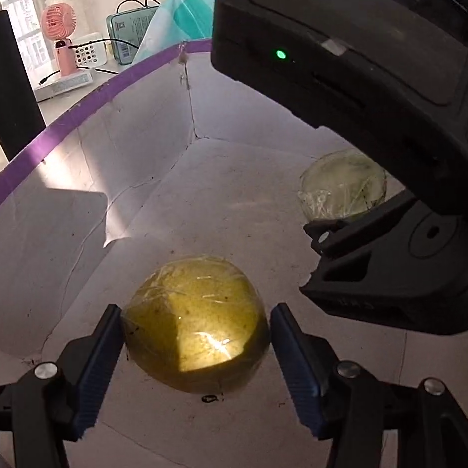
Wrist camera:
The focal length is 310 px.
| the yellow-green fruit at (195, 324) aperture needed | 5 cm |
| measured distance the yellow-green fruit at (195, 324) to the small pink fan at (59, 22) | 68 cm |
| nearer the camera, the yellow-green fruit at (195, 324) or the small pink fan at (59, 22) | the yellow-green fruit |
